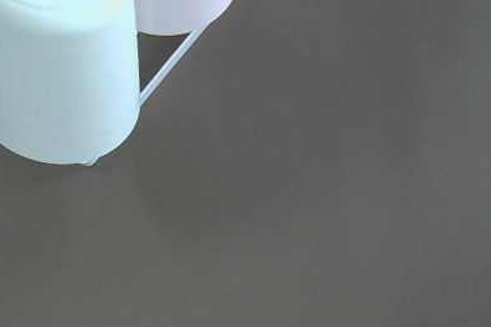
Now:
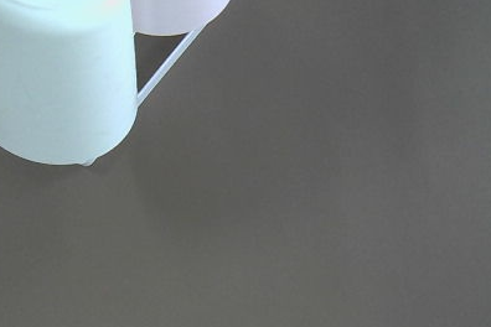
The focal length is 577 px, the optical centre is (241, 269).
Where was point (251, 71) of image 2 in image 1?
[252, 71]
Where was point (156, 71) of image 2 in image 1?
[159, 70]
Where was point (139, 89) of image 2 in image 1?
[141, 89]
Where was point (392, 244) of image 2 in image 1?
[393, 244]
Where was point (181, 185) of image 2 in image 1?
[183, 184]
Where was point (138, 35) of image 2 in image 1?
[140, 34]
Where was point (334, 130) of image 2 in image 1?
[335, 130]
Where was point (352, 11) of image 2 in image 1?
[354, 11]
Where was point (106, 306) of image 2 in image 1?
[107, 306]
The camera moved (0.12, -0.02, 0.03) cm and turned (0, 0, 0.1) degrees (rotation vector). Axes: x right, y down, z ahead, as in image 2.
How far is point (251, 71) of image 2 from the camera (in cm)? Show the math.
In image 1: (252, 71)
Lens distortion: small
Corrected for the turn = (252, 71) rotated by (0, 0, -0.1) degrees = (252, 71)
Parallax in x = 252 - 251 = 1 px, too small to triangulate
Depth: about 35.3 cm
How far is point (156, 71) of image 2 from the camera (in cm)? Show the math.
In image 1: (159, 70)
Lens distortion: small
Corrected for the turn = (159, 70) rotated by (0, 0, -0.1) degrees = (159, 70)
Parallax in x = 159 - 156 = 3 px, too small to triangulate
Depth: about 34.7 cm
